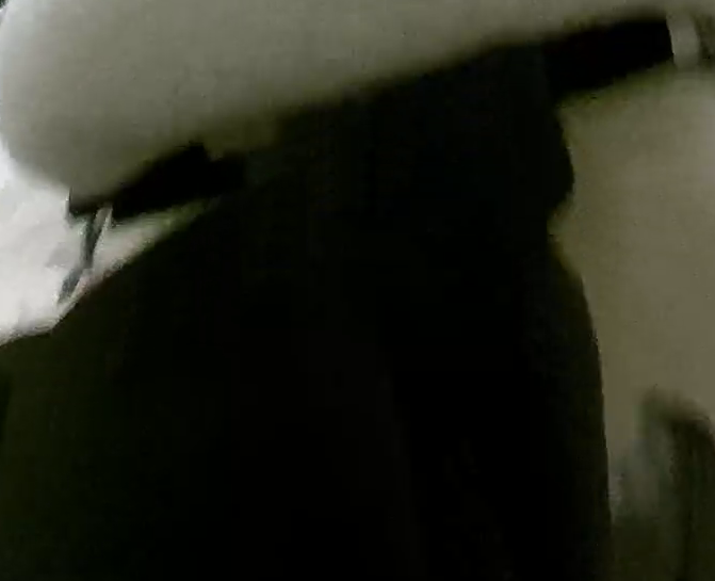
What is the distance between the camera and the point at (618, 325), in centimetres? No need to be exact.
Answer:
Roughly 17cm.
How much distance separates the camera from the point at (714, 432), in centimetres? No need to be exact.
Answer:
Roughly 15cm.
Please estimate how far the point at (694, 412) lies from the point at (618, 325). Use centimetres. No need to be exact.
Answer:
Roughly 3cm.
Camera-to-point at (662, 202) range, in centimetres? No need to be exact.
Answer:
Roughly 17cm.
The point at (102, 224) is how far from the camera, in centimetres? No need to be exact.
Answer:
Roughly 24cm.
